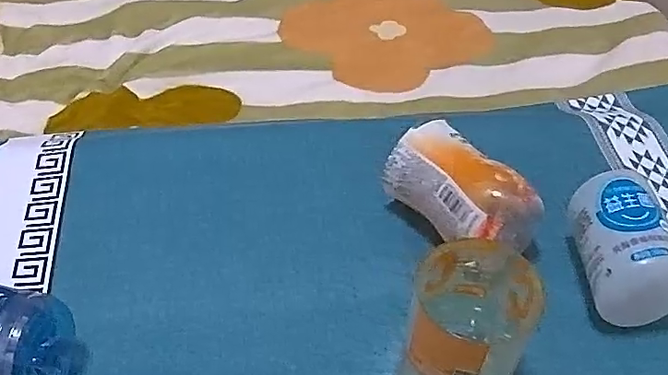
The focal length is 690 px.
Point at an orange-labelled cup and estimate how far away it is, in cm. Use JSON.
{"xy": [463, 189], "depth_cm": 36.8}
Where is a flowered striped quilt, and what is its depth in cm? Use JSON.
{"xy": [154, 9], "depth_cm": 96.8}
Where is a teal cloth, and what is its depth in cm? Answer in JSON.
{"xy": [246, 313], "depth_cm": 38.9}
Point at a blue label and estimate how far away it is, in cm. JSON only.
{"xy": [628, 204], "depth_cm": 34.4}
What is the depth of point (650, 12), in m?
0.858
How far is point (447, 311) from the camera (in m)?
0.283
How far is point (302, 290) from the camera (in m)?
0.397
